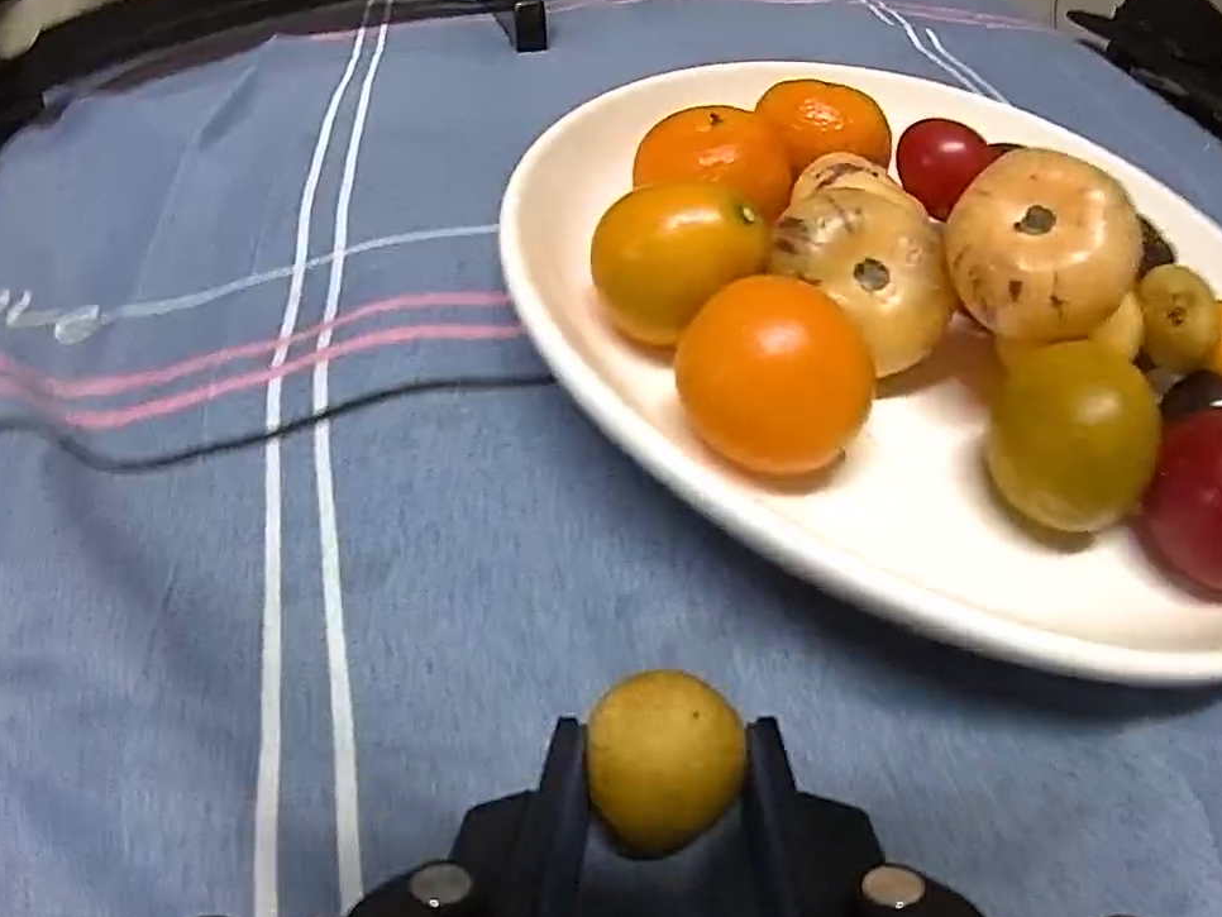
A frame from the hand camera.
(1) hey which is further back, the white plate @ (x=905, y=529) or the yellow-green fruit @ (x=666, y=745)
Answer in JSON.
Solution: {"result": "white plate"}
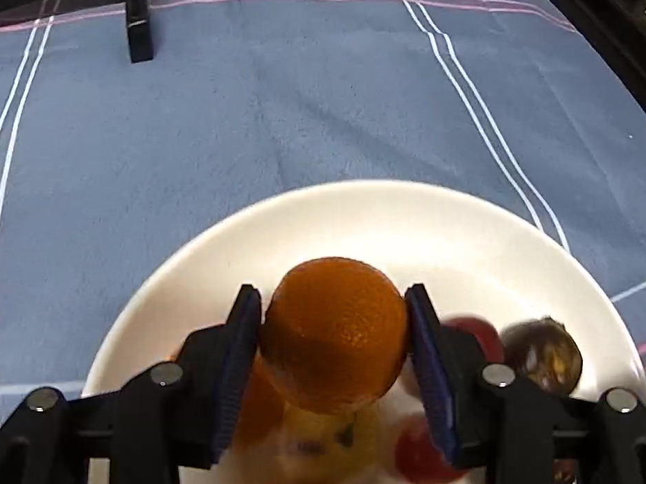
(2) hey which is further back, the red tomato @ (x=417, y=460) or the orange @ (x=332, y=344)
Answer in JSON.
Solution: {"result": "red tomato"}
